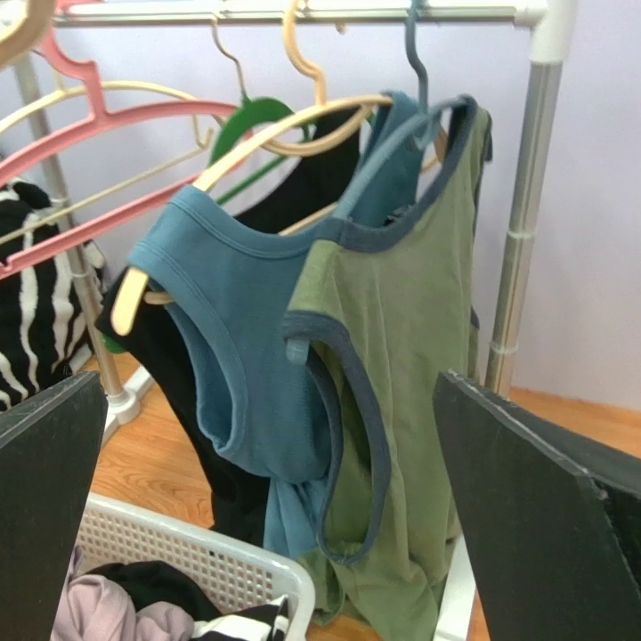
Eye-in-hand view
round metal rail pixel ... (525,200)
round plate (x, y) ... Can't see any round plate.
